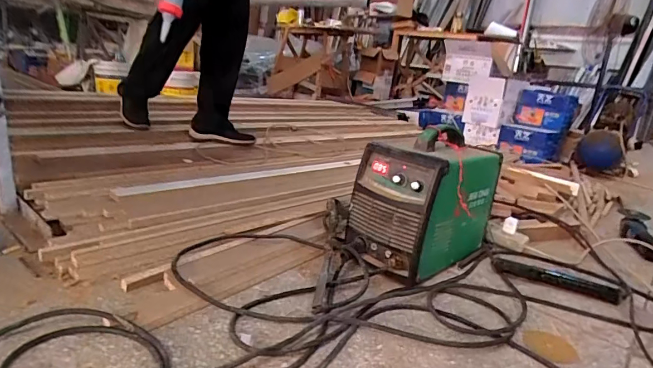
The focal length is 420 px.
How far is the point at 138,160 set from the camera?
53.40 inches

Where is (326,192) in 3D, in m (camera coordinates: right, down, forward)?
(0.001, 0.030, 1.454)

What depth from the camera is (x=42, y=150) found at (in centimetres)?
125.2

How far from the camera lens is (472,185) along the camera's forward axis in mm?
1046

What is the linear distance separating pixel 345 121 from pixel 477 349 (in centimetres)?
195.4

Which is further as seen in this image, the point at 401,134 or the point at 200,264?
the point at 401,134

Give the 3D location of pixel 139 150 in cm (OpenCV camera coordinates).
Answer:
(-63.2, -11.2, 140.6)

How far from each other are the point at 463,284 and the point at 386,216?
0.803 feet

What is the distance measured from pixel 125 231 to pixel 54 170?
37.3 cm

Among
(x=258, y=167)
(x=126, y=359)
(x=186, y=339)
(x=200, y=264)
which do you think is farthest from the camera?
(x=258, y=167)

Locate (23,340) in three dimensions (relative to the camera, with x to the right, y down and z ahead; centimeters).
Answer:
(-47.3, 24.4, 65.0)

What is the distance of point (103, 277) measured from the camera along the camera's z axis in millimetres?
832

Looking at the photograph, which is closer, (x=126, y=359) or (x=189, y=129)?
(x=126, y=359)

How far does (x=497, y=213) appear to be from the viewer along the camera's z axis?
140.0 centimetres

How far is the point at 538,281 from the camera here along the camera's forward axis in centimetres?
104.6

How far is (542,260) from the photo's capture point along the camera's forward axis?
1.159 meters

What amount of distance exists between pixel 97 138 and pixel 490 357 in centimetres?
132.8

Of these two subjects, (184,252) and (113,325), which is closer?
(113,325)

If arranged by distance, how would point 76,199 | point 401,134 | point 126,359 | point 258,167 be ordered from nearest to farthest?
point 126,359
point 76,199
point 258,167
point 401,134

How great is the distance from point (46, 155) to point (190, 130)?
0.505 m

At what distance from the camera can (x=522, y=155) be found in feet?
8.685

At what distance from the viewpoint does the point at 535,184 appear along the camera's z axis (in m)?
1.652

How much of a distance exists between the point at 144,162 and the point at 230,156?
318 millimetres
